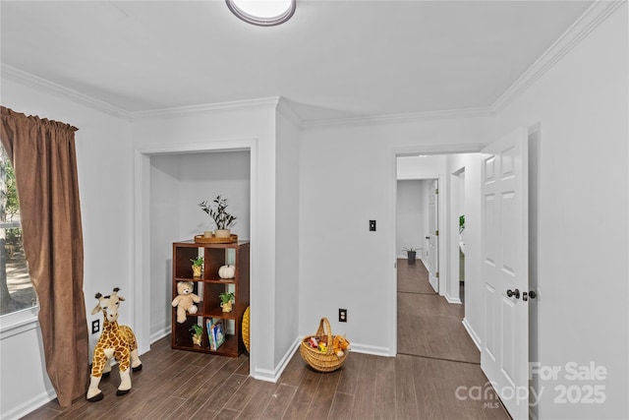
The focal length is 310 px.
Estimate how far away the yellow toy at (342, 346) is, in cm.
272.8
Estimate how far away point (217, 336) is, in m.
3.049
